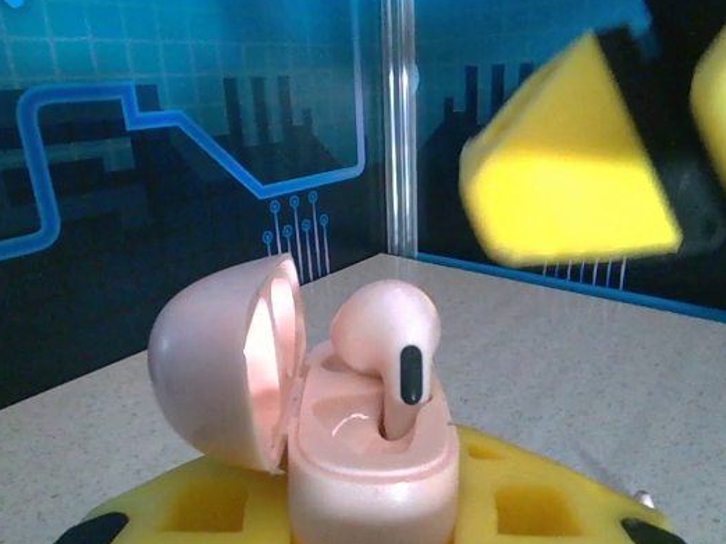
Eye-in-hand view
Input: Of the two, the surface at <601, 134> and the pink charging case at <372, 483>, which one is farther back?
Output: the surface at <601, 134>
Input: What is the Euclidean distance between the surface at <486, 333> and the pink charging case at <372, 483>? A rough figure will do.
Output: about 592 millimeters
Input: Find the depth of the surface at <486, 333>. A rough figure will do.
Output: about 628 millimeters
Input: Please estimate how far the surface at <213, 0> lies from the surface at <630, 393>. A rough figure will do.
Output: about 612 millimeters
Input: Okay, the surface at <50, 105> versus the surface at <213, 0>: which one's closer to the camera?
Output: the surface at <50, 105>
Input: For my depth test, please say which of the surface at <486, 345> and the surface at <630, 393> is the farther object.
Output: the surface at <486, 345>
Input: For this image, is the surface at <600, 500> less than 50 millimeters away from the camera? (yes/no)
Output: no
